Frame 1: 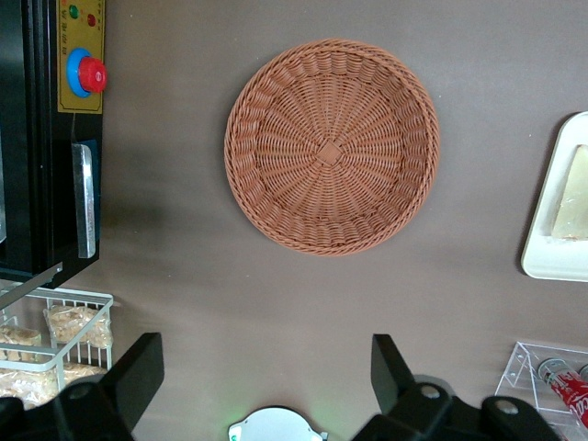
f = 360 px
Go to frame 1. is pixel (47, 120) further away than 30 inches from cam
no
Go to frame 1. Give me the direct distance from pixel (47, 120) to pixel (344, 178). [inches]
15.4 inches
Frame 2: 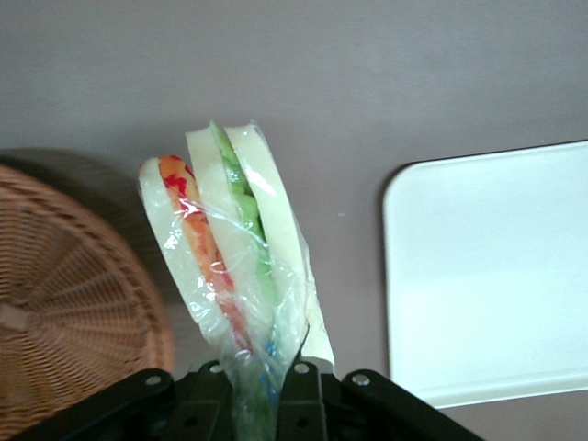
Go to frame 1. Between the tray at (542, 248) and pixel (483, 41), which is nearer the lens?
pixel (483, 41)
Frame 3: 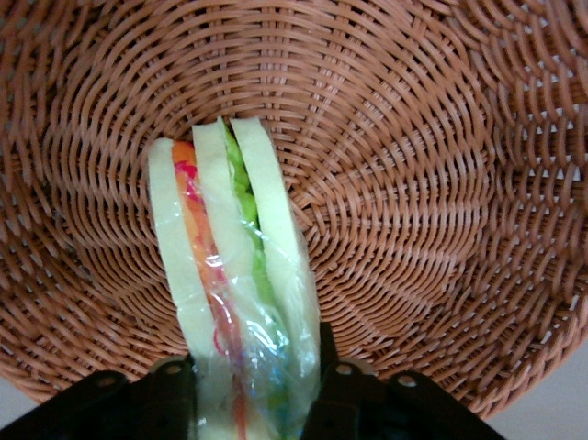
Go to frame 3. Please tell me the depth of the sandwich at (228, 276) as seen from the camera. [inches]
4.8 inches
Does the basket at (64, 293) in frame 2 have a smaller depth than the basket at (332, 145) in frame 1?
yes
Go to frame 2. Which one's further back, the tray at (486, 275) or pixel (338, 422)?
the tray at (486, 275)
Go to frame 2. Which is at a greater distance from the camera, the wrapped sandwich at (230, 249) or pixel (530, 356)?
pixel (530, 356)
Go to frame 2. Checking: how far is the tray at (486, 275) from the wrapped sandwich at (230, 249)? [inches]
11.8 inches
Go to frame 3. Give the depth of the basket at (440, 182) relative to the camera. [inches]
6.6 inches
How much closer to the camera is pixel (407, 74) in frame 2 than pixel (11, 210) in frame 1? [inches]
6.1 inches
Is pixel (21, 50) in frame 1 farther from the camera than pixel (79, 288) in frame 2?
yes
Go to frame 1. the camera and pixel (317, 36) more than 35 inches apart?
no
